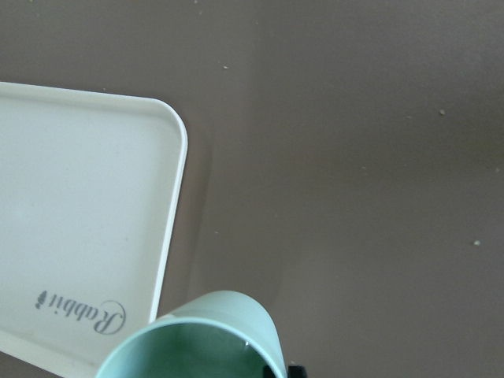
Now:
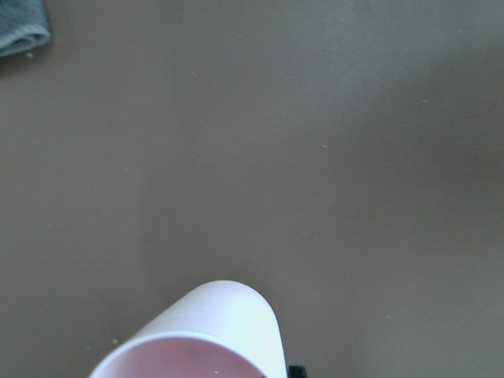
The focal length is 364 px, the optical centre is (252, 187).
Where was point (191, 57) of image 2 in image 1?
out of view
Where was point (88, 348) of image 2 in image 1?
[412, 119]
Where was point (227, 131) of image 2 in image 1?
out of view
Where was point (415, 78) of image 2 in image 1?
out of view
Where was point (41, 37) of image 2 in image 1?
out of view
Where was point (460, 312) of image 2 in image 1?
out of view
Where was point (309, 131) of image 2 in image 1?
out of view
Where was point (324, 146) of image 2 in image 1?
out of view
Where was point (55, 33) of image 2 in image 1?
out of view
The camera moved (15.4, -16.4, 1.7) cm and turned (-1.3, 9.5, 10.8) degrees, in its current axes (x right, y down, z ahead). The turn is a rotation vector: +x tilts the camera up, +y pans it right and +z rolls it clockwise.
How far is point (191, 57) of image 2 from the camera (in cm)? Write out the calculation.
In image 1: out of view, so can't triangulate
Estimated depth ~ 22.0 cm
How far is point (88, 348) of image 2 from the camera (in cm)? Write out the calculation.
In image 1: (412, 119)
Lens distortion: small
With the camera's turn undone = (412, 119) rotated by (1.3, -9.5, -10.8) degrees = (330, 92)
Disparity in y = 92 - 348 = -256 px
Pixels from centre = 92 - 187 = -95 px
Depth = (focal length * move down - pixels from centre * move ahead) / disparity = (364 * (-16.4) - (-95) * 1.7) / (-256) = (-5969.6 - (-161.5)) / (-256) = -5808.1 / (-256) = 22.7 cm
